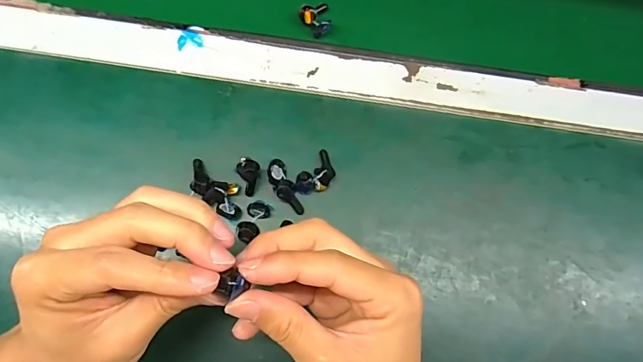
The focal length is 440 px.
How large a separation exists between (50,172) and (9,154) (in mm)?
37

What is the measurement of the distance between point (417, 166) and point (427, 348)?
141 millimetres

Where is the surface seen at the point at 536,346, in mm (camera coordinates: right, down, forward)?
(162, 124, 333)

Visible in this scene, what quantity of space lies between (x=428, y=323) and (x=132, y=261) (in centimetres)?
22.6

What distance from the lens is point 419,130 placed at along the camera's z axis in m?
0.37

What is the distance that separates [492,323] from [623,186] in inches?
6.28

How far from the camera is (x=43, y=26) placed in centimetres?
37.5

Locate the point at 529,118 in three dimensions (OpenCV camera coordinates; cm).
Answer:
(17.6, -5.3, 37.5)

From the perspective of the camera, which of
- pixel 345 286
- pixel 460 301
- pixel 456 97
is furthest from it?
pixel 456 97

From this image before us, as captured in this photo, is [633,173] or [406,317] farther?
[633,173]

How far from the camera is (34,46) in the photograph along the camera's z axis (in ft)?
1.21

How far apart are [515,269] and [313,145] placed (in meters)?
0.19

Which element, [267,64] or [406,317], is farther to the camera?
[267,64]

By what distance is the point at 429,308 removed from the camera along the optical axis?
0.34 m

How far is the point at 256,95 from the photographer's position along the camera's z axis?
37.1cm

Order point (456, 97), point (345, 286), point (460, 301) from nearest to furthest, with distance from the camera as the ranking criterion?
point (345, 286) → point (460, 301) → point (456, 97)

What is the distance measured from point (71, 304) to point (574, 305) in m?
0.34

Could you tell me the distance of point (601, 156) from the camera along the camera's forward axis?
0.37 meters

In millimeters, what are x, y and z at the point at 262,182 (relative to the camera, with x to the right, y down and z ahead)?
(-47, 1, 353)

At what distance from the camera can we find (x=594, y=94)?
38.0 cm

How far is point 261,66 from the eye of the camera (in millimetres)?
377

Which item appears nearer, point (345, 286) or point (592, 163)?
point (345, 286)

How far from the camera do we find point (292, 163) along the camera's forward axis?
35.7 cm
